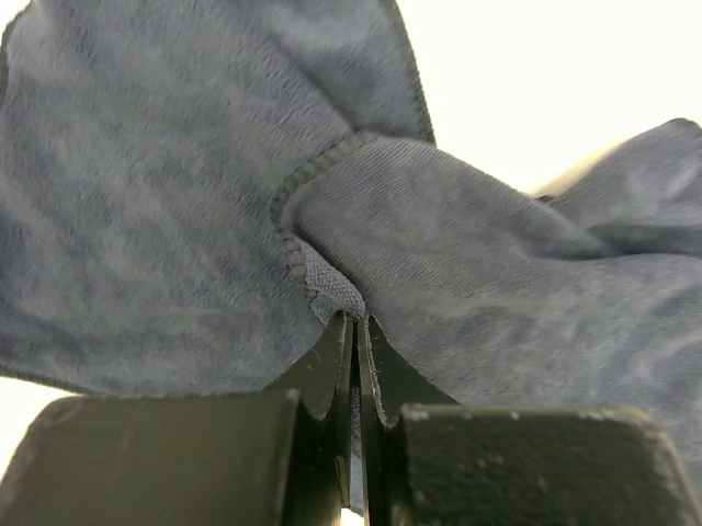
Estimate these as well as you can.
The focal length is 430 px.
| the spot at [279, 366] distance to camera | 183 mm |
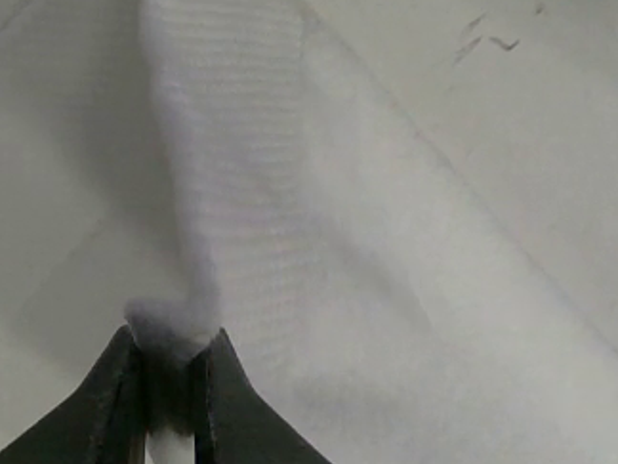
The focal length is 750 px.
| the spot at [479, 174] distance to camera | 354 mm |
